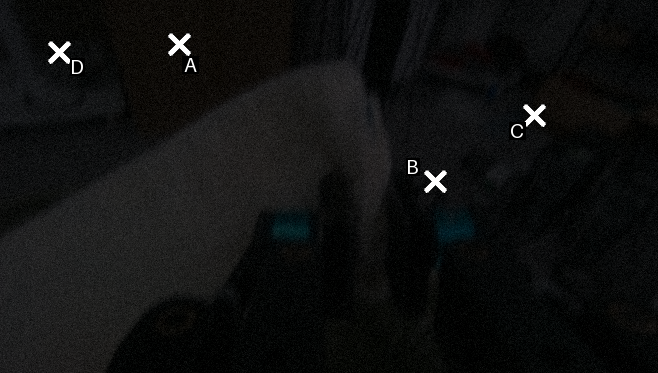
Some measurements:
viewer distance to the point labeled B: 5.4 ft
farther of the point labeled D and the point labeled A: The point labeled D
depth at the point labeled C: 7.6 ft
